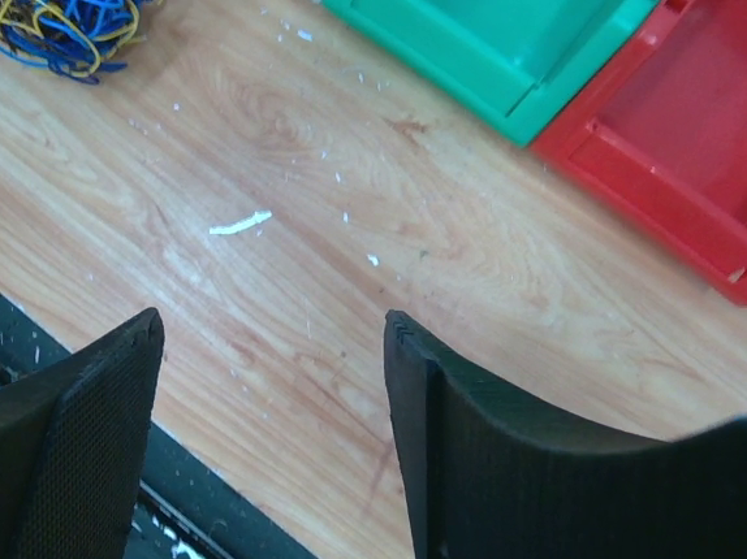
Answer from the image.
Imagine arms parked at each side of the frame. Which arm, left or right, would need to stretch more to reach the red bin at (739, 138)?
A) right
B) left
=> B
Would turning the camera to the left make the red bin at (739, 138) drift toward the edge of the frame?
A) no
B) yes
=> B
